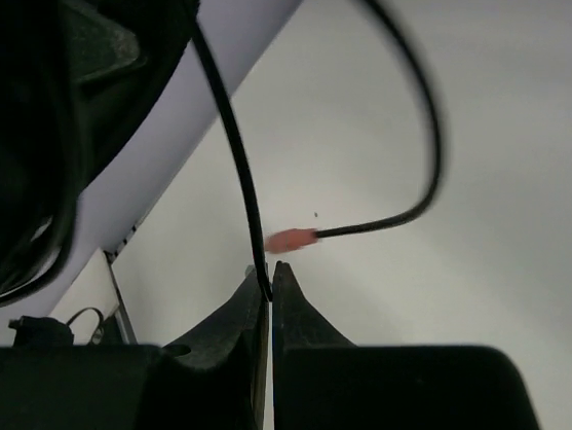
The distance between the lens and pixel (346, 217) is 42 centimeters.
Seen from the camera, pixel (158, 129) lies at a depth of 73 centimeters.
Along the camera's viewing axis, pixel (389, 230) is 38 centimeters out.
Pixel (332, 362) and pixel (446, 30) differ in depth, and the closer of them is pixel (332, 362).
